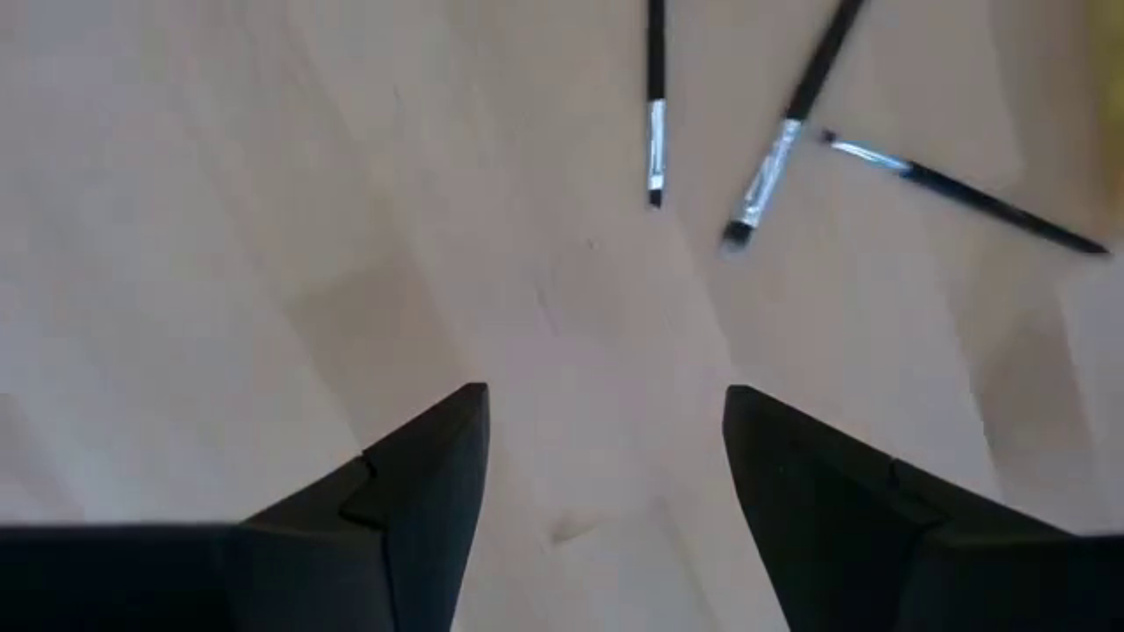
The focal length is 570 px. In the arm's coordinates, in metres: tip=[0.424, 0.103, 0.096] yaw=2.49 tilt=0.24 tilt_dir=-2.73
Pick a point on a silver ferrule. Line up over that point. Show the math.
Silver ferrule: pixel (763, 186)
Going straight down, the gripper lands at: (554, 320)
Gap right in the image ≈ 0.078 m
Gap up in the image ≈ 0.049 m
Image right, in the arm's axes = (cos(yaw), sin(yaw)) = (cos(2.49), sin(2.49)) = (-0.795, 0.606)
Image up, in the arm's axes = (-sin(yaw), cos(yaw)) = (-0.606, -0.795)
Move = gap right × image right + gap up × image up = 0.078 × (-0.795, 0.606) + 0.049 × (-0.606, -0.795) = (-0.092, 0.008) m
Goal = tip + move = (0.424, 0.103) + (-0.092, 0.008) = (0.332, 0.111) m
Length of the move = √((-0.092)² + 0.008²) = 0.092 m
Lined up before moving (within 0.02 m)? 0.092 ≥ 0.02, so no
